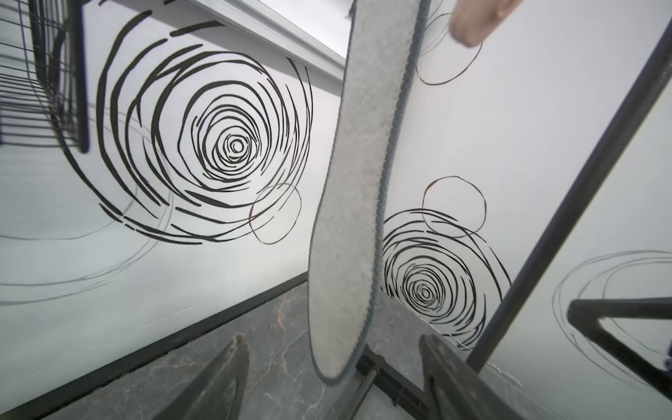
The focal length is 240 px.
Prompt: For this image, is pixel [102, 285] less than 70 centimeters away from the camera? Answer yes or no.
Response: Yes

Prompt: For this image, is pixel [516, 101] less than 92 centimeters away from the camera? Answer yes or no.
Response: Yes

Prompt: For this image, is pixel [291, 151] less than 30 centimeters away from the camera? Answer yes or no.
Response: No

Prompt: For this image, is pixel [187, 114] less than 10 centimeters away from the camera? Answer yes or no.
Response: No

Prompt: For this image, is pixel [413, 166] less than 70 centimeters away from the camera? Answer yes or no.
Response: Yes

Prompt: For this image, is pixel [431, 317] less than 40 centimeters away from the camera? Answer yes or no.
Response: No

